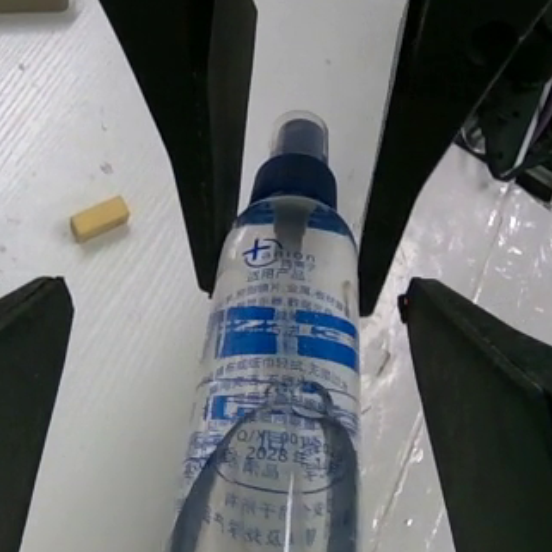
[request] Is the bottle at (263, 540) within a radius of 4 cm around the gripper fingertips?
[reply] no
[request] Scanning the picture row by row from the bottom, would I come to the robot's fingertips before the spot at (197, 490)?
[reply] no
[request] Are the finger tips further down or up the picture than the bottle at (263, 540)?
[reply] up
